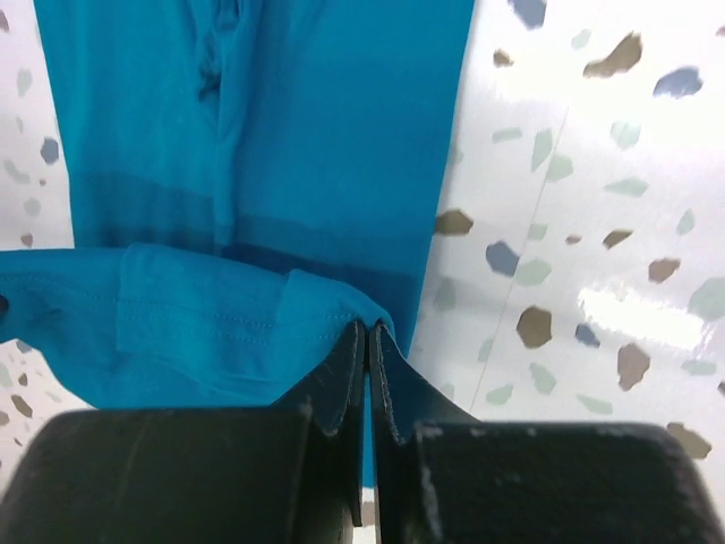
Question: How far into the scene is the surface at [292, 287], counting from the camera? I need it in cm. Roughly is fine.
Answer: 17 cm

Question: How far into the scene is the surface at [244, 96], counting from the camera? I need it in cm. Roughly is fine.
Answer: 19 cm

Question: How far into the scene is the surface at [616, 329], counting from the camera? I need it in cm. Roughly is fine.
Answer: 18 cm

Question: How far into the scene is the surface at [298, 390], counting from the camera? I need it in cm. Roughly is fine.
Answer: 9 cm

